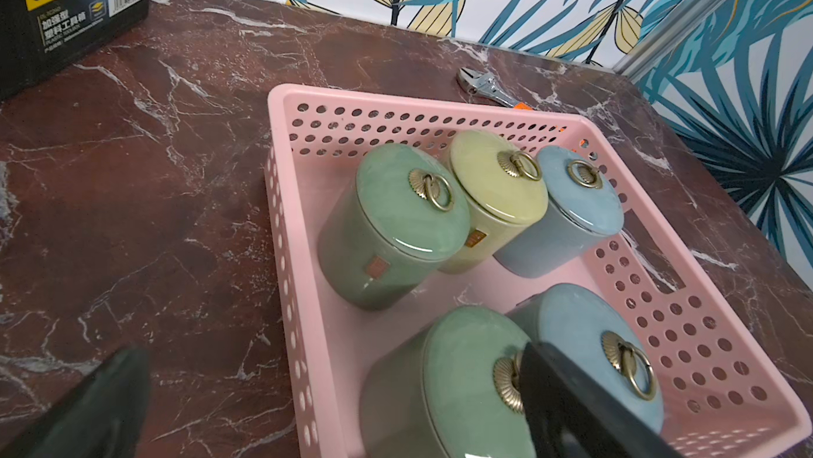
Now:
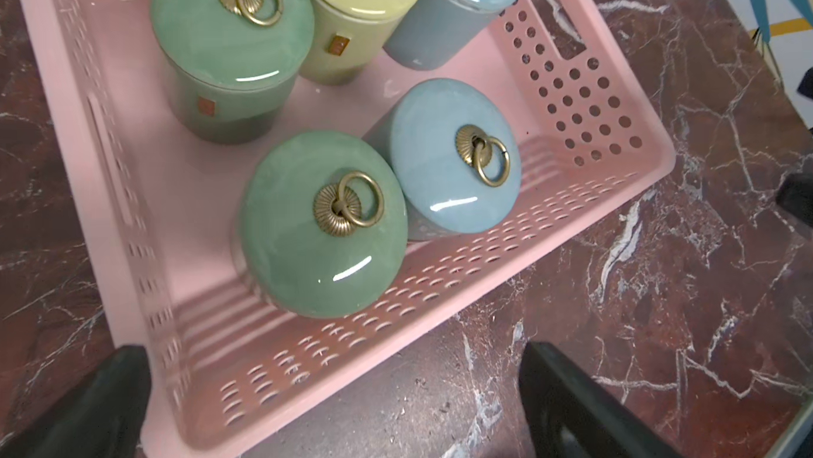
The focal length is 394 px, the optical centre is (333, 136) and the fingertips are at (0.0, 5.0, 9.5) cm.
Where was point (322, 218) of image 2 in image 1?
[502, 390]
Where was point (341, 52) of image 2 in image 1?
[474, 245]
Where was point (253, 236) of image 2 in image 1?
[437, 397]
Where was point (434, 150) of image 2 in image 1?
[583, 349]
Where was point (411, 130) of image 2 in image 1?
[559, 325]
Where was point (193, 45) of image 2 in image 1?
[387, 213]
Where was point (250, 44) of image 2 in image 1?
[428, 222]
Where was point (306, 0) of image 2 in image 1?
[464, 197]
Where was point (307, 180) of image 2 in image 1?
[486, 349]
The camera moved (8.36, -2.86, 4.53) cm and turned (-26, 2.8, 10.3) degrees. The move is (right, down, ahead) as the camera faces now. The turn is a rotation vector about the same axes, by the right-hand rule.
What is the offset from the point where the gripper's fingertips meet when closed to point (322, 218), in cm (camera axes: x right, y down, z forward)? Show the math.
Match in image 1: (502, 390)
Lens distortion: small
Without the rotation = (502, 390) rotated by (26, -2.8, -10.3) degrees = (479, 156)
Disparity in x = 479 - 322 = 157 px
Pixels from centre = 479 - 333 = 146 px
Depth = (focal length * move right - pixels from centre * move ahead) / disparity = (394 * 8.36 - 146 * 4.53) / 157 = (3293.84 - 661.38) / 157 = 2632.46 / 157 = 16.8 cm
Right of the camera ≈ -0.5 cm
Down from the camera ≈ 3.3 cm
Offset = (right, down, depth) - fingertips = (-0.5, 3.3, 16.8) - (0.0, 5.0, 9.5) = (-0.5, -1.7, 7.3) cm
Between the fingers? no
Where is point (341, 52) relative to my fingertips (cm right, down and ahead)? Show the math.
Match in image 1: (474, 245)
Lens distortion: small
Without the rotation = (474, 245) rotated by (26, -2.8, -10.3) degrees = (452, 39)
Disparity in x = 452 - 341 = 111 px
Pixels from centre = 452 - 333 = 119 px
Depth = (focal length * move right - pixels from centre * move ahead) / disparity = (394 * 8.36 - 119 * 4.53) / 111 = (3293.84 - 539.07) / 111 = 2754.77 / 111 = 24.8 cm
Right of the camera ≈ 0.5 cm
Down from the camera ≈ -5.0 cm
Offset = (right, down, depth) - fingertips = (0.5, -5.0, 24.8) - (0.0, 5.0, 9.5) = (0.5, -10.0, 15.3) cm
Between the fingers? no
